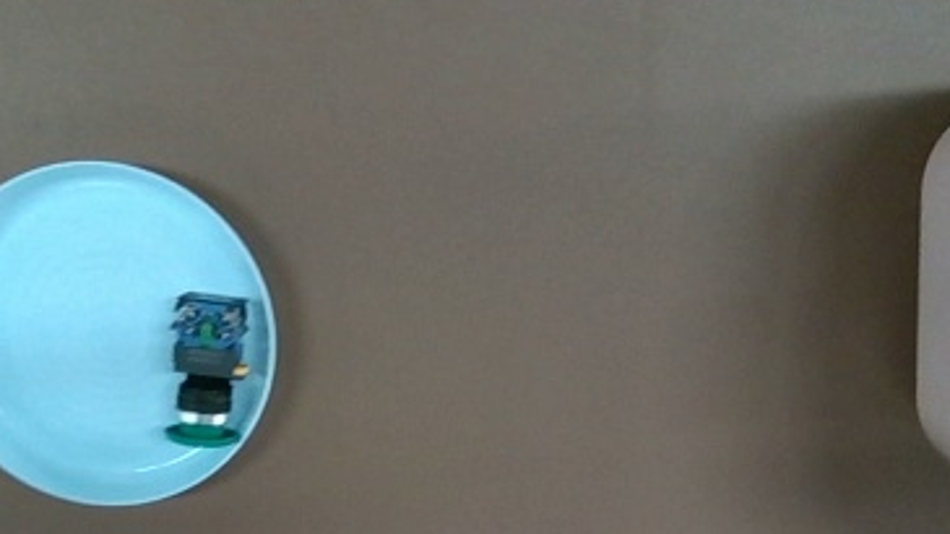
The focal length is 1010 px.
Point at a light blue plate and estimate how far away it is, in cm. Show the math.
Pixel: (63, 274)
Edges: (102, 162), (102, 504)
Size in pixels = 504 − 162 = 342 px
Physical size ≈ 18.1 cm
Distance from the camera = focal length × physical size ÷ size in pixels = 1010 × 18.1 ÷ 342 = 53.5 cm
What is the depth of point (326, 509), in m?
0.566
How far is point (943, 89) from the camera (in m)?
0.503
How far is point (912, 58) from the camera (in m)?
0.499
